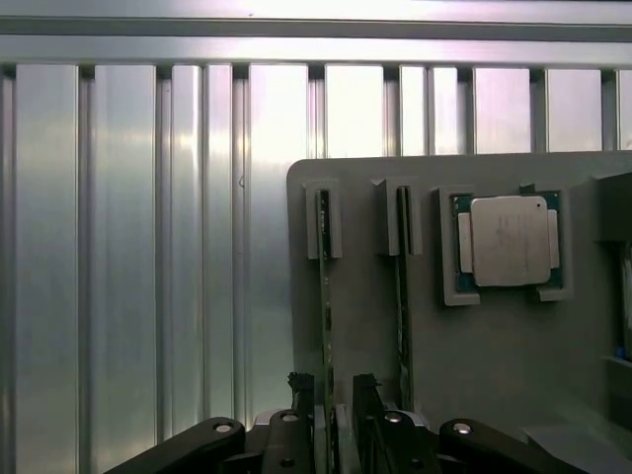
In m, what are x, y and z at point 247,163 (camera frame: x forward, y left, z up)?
(0.202, 0.035, 0.041)

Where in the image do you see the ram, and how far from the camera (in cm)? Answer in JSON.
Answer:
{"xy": [326, 295], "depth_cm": 18.2}

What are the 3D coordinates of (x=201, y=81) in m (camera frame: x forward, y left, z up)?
(0.203, 0.059, 0.084)

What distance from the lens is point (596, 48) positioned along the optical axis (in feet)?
0.689

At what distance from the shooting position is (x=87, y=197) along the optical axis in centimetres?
19.7

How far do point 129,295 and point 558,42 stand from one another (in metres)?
0.264

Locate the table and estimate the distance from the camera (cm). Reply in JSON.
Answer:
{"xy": [129, 247], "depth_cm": 19.7}

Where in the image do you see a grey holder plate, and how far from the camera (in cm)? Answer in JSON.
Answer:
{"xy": [494, 375], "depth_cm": 19.6}

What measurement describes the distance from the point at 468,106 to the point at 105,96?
19.2 centimetres

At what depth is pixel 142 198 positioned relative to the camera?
0.198 meters

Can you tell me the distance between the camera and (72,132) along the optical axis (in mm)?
198

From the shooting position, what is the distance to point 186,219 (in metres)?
0.199

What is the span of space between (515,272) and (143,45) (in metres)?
0.219

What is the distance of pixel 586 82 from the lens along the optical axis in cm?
20.9

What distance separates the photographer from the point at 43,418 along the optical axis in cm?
19.3

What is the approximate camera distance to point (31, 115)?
197 mm

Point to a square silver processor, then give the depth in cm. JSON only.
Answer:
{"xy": [509, 241], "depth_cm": 18.4}

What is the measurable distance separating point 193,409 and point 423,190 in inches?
6.34
